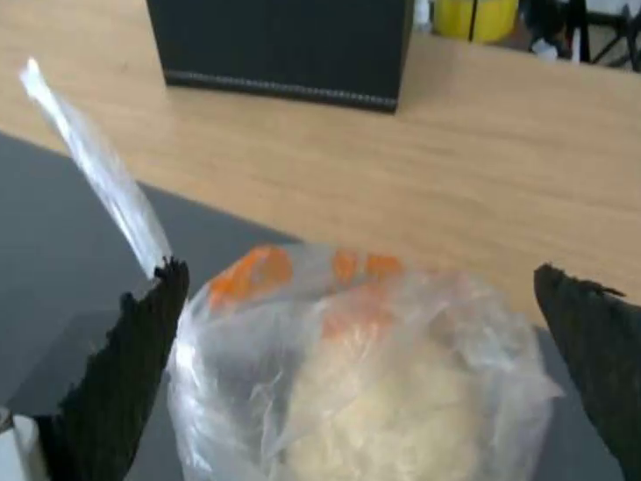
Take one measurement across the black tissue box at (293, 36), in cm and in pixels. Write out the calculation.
Actual span: about 20.4 cm
Opposite edges: (155, 36), (409, 36)
Span in the image = 409 - 155 = 254 px
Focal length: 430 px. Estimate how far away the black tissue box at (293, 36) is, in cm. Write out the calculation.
Depth = focal length * actual span / span in the image = 430 * 20.4 / 254 = 34.5 cm
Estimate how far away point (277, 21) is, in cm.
32.5
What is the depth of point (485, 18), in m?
0.615
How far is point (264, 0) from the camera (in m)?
0.320
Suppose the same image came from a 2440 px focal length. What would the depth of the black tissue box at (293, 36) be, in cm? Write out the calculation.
Depth = focal length * actual span / span in the image = 2440 * 20.4 / 254 = 196.0 cm
